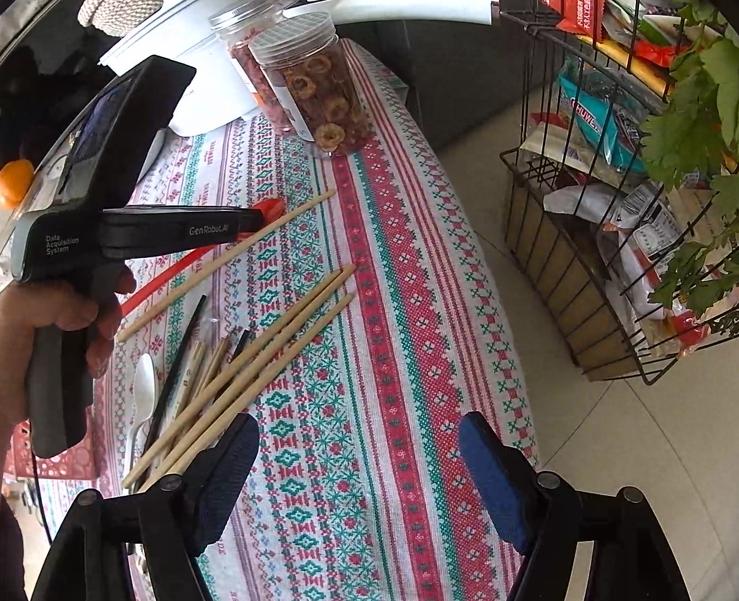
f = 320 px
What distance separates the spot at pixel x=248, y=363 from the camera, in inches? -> 7.8
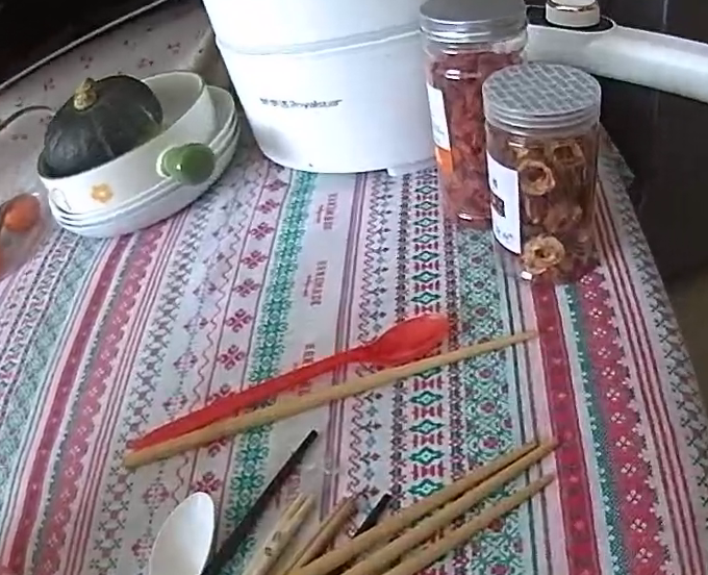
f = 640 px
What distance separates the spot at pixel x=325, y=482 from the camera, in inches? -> 12.0
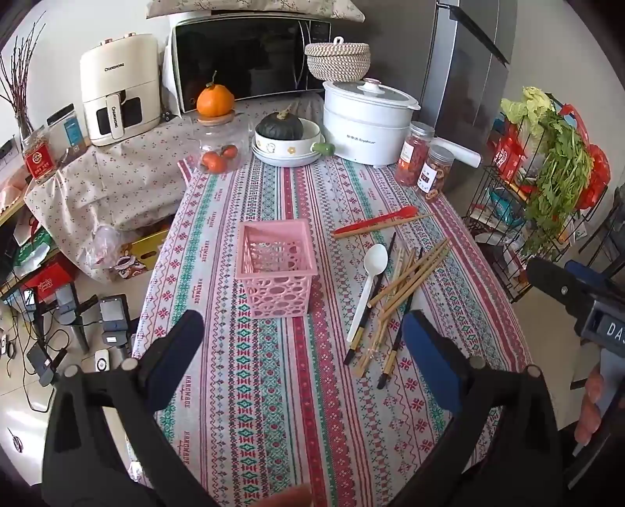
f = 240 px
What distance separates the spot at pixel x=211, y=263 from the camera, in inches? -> 13.6
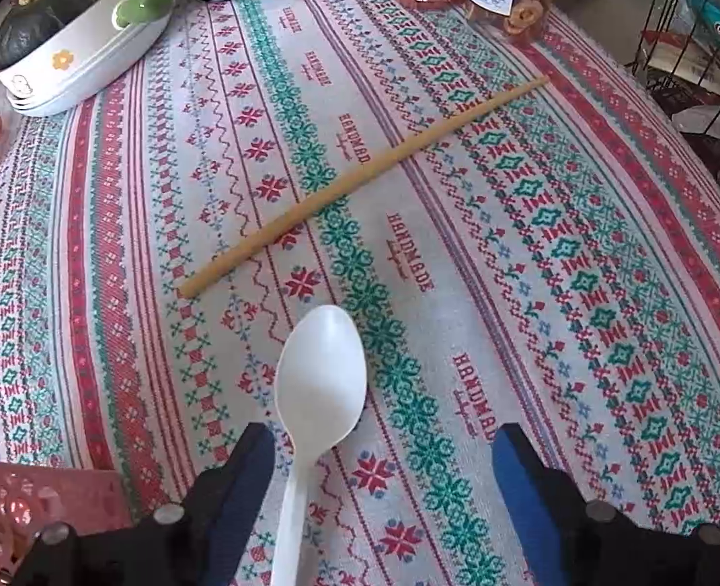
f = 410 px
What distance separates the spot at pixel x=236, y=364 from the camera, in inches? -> 6.7
